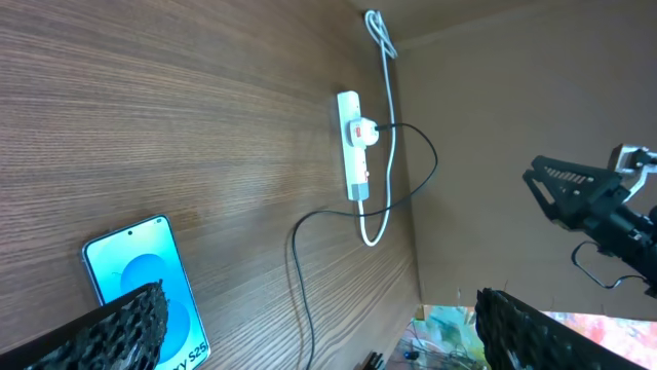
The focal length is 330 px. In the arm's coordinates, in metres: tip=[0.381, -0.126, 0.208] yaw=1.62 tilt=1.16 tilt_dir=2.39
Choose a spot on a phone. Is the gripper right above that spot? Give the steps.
Phone: pixel (130, 258)
Where the gripper would land: (25, 279)
Error right in the image ≈ 0.060 m
Error up in the image ≈ 0.015 m
Image right, in the arm's axes = (cos(yaw), sin(yaw)) = (cos(1.62), sin(1.62)) = (-0.049, 0.999)
Image up, in the arm's axes = (-sin(yaw), cos(yaw)) = (-0.999, -0.049)
Move = error right × image right + error up × image up = 0.060 × (-0.049, 0.999) + 0.015 × (-0.999, -0.049) = (-0.018, 0.059) m
Goal = tip + move = (0.381, -0.126) + (-0.018, 0.059) = (0.363, -0.067) m
Length of the move = √((-0.018)² + 0.059²) = 0.062 m
Lined up (within 0.02 m)? 0.062 ≥ 0.02, so no
